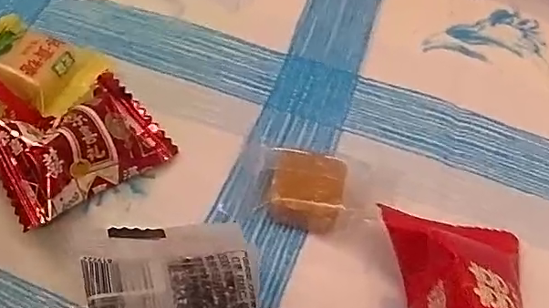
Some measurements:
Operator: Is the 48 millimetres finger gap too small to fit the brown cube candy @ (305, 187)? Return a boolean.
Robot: False
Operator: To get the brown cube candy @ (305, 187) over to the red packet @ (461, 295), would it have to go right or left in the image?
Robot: right
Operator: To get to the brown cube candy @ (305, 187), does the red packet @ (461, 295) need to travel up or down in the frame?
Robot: up
